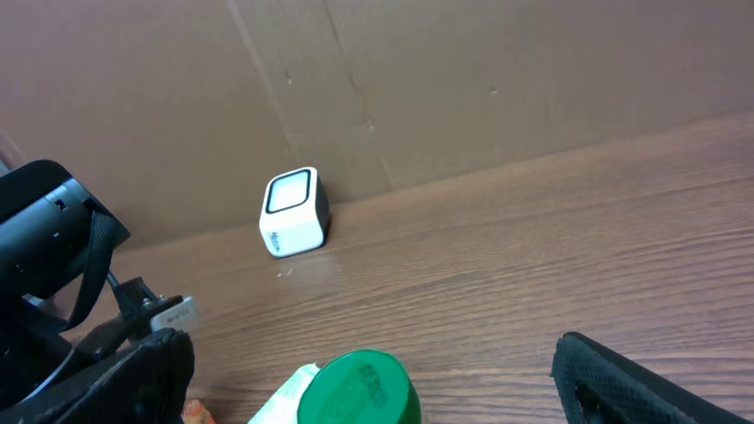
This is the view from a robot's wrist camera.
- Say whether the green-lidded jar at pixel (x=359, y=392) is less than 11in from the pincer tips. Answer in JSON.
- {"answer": true}
